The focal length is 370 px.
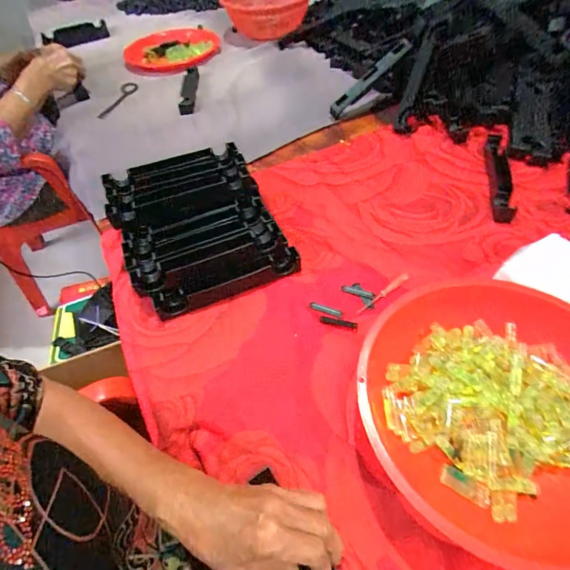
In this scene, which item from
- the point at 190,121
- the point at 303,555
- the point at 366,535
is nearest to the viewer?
the point at 303,555

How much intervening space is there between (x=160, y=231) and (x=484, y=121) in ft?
1.986

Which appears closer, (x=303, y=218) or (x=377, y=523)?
(x=377, y=523)

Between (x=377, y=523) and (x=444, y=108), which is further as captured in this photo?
(x=444, y=108)

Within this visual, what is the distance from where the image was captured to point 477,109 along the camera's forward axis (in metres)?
0.679

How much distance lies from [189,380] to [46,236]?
4.569 feet

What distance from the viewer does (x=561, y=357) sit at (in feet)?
1.222

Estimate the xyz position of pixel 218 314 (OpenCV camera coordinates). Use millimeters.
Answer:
(-84, 37, 472)

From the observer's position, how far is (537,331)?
383 millimetres

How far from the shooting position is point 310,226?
56.8cm

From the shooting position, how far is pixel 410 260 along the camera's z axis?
0.508 m

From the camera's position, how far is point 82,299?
1.074 metres

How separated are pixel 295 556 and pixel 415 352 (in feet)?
0.738

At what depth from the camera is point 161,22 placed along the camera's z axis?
1.346m

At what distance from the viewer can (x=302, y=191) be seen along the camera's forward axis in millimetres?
621

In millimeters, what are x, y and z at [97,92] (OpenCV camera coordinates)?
(-494, -507, 975)

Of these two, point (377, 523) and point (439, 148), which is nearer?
point (377, 523)

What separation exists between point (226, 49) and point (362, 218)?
81.4 centimetres

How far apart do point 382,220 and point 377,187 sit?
7.7 cm

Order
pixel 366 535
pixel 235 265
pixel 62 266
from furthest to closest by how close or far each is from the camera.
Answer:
pixel 62 266
pixel 235 265
pixel 366 535

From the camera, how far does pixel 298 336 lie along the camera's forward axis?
0.443 meters

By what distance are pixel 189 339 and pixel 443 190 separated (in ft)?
1.484

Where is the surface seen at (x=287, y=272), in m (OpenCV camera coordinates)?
(0.003, -0.017, 0.497)
